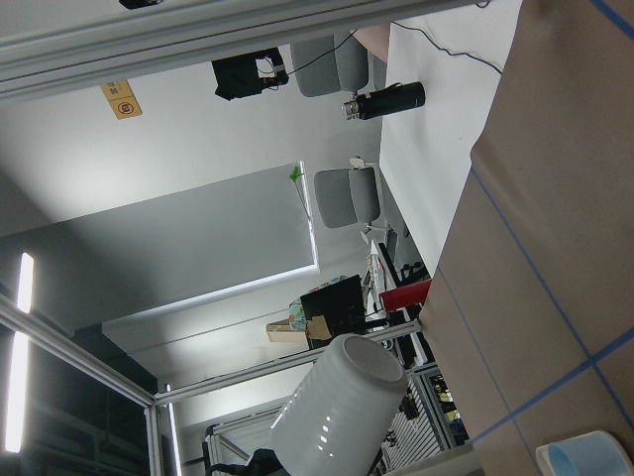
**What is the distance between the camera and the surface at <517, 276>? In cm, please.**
82.0 cm

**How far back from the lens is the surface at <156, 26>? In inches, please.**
18.6 in

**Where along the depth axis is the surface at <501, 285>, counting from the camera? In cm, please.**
88.9 cm

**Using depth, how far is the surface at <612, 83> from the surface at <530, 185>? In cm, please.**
22.4 cm

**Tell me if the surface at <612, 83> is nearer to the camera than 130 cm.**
yes

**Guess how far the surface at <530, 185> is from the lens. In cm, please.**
70.8 cm

